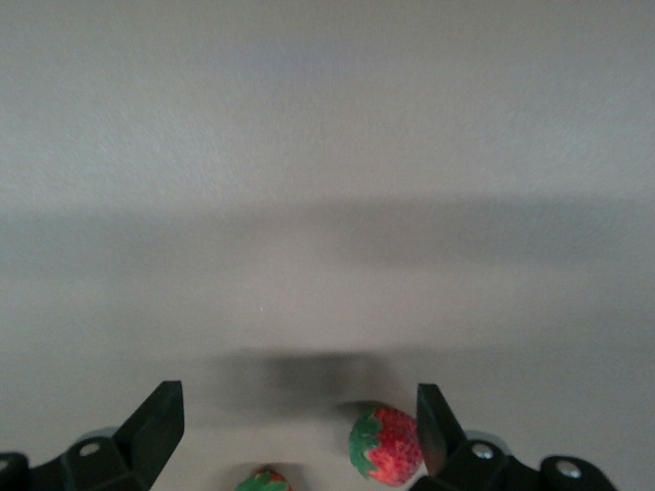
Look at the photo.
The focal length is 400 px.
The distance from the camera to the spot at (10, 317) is 18.7 centimetres.
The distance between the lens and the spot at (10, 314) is 18.7 centimetres.
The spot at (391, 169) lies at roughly 17.2 centimetres from the camera.
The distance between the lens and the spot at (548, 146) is 16.8 centimetres.
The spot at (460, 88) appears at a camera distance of 16.6 centimetres.
